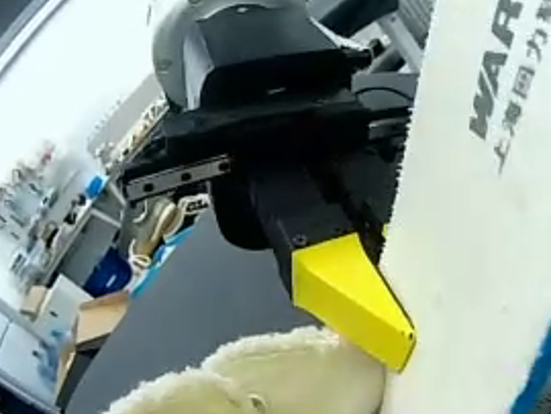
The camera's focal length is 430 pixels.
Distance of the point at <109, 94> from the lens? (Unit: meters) 4.379 meters
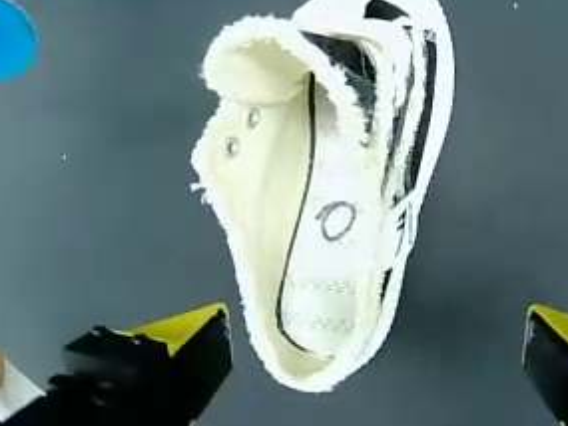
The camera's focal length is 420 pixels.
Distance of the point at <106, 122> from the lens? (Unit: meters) 0.346 meters
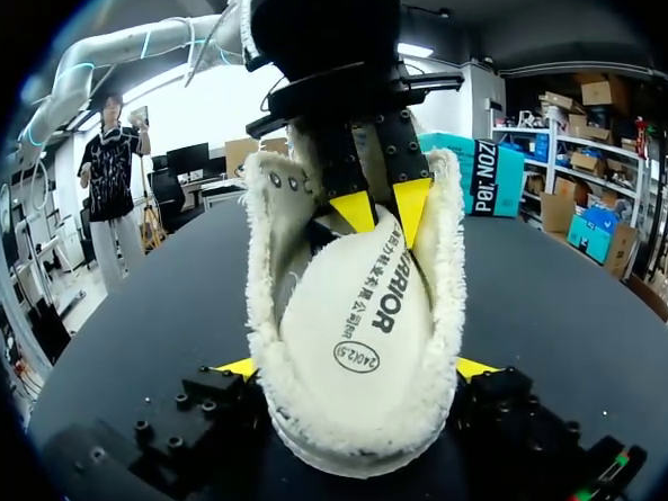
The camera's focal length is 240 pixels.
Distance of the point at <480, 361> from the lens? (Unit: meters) 0.104 meters
